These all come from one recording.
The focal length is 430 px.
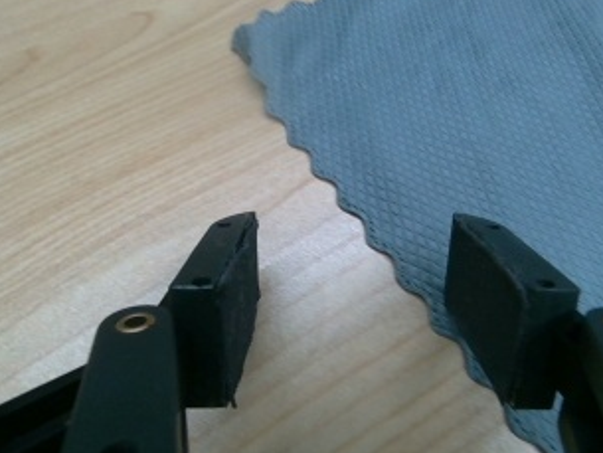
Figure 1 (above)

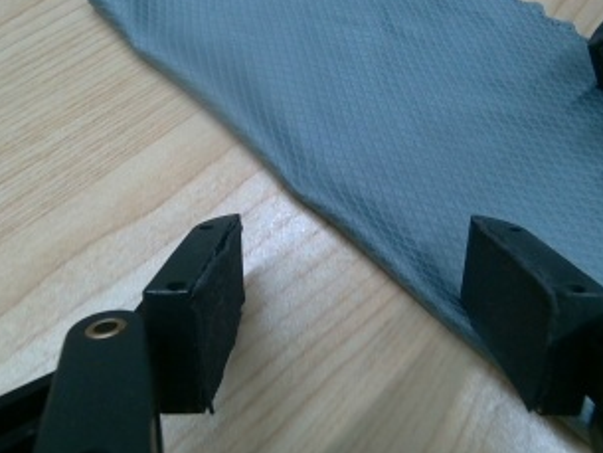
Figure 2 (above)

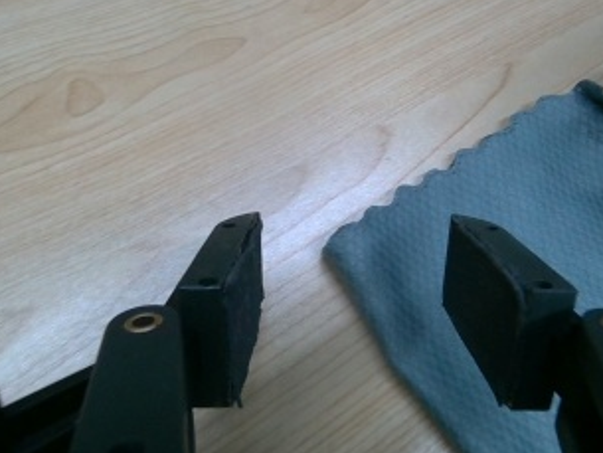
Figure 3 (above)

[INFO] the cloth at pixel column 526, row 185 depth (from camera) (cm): 13.1
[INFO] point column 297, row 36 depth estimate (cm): 15.9
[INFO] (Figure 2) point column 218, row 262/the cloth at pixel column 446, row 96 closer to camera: point column 218, row 262
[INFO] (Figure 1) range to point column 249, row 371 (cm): 10.2
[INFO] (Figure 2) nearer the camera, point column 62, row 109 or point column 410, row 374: point column 410, row 374
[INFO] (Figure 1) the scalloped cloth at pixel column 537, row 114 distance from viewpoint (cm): 13.8
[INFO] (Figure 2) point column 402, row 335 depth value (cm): 10.3
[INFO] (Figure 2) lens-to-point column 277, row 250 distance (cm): 11.4
